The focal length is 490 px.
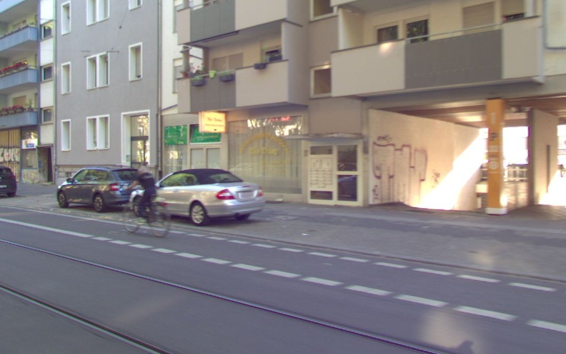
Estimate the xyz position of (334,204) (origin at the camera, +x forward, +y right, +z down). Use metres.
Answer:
(17.25, 1.75, 0.90)

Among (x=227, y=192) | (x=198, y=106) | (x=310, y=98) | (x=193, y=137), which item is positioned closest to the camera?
(x=227, y=192)

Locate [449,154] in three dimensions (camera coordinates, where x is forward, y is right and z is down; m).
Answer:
(21.73, 7.19, -0.96)

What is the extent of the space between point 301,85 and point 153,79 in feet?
30.1

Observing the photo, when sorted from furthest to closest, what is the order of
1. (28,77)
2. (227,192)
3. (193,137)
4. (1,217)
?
(28,77) → (193,137) → (1,217) → (227,192)

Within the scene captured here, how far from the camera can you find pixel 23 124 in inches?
1277

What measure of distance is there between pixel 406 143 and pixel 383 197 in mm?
2619

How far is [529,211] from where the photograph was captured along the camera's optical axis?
46.8 feet

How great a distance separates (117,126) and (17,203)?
7.27 m

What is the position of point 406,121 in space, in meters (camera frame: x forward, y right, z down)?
(18.47, 4.55, -2.00)

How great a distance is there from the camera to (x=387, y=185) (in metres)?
17.4

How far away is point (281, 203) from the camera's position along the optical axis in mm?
17593

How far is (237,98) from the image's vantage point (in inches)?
709

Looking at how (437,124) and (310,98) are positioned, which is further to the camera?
(437,124)

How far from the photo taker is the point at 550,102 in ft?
51.6

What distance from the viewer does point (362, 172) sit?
16596 millimetres

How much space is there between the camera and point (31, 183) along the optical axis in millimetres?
31621

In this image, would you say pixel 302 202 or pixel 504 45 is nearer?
pixel 504 45

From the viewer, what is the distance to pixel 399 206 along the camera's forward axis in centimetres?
1579

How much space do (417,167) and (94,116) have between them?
695 inches

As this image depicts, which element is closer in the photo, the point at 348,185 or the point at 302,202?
the point at 302,202

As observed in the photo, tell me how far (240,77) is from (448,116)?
9305 millimetres

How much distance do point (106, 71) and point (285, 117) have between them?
13.3 m
